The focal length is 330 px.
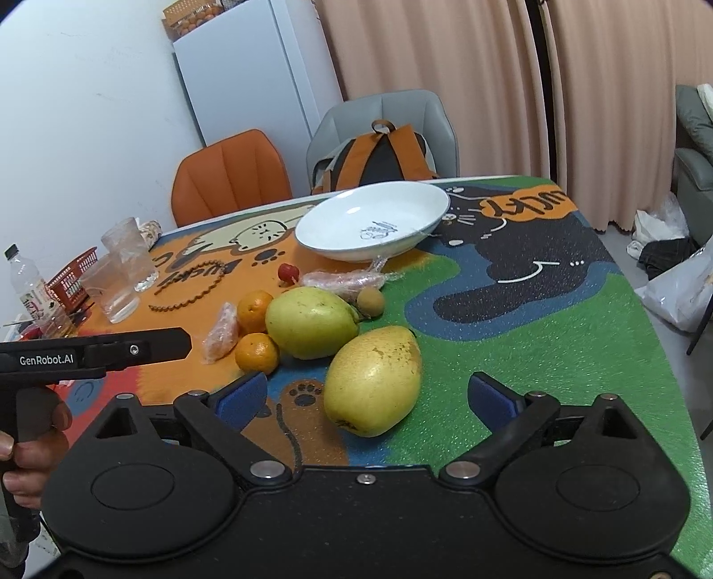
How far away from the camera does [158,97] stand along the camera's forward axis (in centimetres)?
97.2

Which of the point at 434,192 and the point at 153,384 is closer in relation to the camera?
the point at 153,384

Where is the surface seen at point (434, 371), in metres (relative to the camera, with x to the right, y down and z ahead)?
(0.053, 0.060, 0.250)

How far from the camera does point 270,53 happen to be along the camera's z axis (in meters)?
0.968

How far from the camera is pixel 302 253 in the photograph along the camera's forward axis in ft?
1.522

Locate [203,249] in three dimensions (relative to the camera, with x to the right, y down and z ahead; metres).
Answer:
(-0.321, -0.087, 0.598)

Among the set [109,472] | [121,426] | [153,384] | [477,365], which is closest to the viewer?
[109,472]

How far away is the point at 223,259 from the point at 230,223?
0.195 m

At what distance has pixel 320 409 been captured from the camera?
0.245 m

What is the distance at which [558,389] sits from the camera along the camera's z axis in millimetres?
203

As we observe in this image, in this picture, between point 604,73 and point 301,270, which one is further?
point 604,73

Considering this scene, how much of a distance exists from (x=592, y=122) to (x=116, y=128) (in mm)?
2052

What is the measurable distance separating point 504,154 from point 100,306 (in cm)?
171.1

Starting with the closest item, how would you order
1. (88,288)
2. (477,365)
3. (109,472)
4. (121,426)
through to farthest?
1. (109,472)
2. (121,426)
3. (477,365)
4. (88,288)

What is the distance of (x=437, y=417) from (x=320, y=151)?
37.03 inches

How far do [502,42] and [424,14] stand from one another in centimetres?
38.5

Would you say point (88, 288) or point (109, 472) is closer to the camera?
point (109, 472)

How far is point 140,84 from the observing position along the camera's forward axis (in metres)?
0.868

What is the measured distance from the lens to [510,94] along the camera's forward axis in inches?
50.09

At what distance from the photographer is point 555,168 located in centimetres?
142.5

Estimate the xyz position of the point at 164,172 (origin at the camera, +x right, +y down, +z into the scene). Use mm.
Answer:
(-789, -472, 1062)

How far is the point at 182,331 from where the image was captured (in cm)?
17.1

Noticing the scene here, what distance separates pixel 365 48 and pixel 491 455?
1.729m
